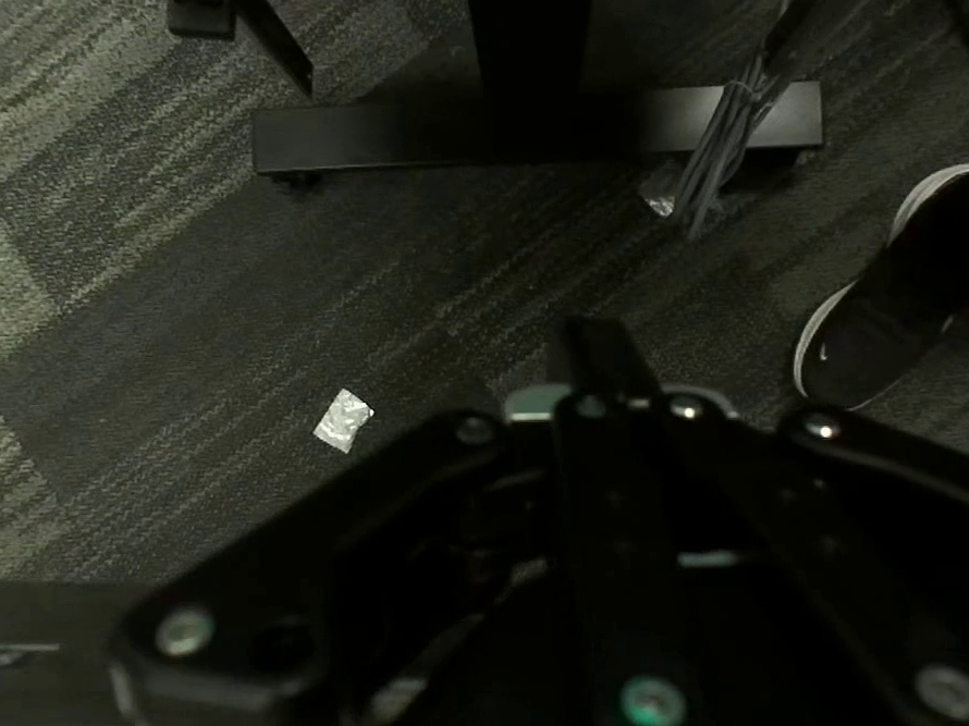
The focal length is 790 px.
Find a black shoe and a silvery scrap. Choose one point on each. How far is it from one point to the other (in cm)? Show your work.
Black shoe: at (879, 340), depth ≈ 85.4 cm
Silvery scrap: at (344, 420), depth ≈ 95.0 cm
Offset in the image plane ≈ 59.9 cm
Depth offset = 95.0 − 85.4 = 9.6 cm
Total distance = √(offset in the image plane² + depth offset²) = √(59.9² + 9.6²) = 60.7 cm
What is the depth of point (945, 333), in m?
0.897
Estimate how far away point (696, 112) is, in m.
0.856
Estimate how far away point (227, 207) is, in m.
0.959
